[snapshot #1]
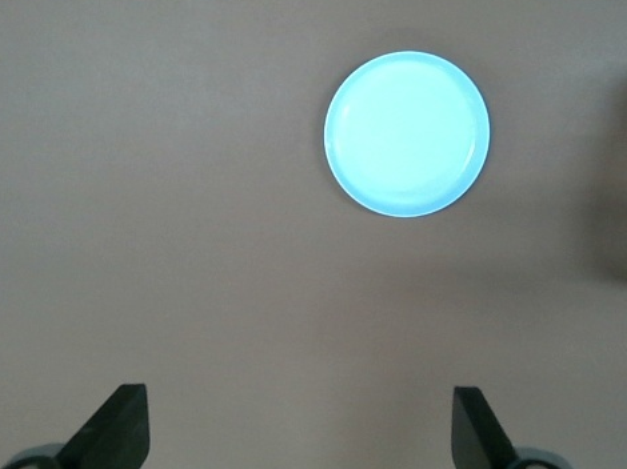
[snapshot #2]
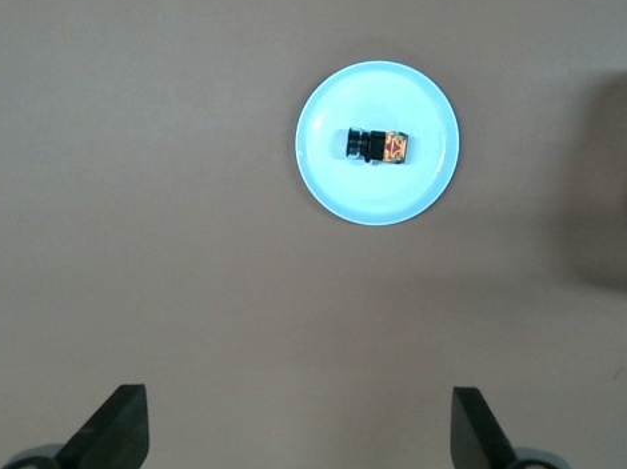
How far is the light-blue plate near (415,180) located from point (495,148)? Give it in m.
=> 0.100 meters
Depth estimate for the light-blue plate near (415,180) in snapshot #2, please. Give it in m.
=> 0.598 meters
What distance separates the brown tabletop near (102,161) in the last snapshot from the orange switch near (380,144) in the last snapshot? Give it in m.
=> 0.333 meters
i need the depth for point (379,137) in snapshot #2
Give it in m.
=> 0.568 meters
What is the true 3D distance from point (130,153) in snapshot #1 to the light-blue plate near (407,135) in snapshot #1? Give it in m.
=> 0.331 meters
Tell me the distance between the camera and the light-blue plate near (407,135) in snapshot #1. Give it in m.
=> 0.588 meters
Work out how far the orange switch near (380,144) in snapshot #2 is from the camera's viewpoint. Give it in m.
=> 0.567 meters
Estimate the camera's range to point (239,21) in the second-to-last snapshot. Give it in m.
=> 0.585 meters
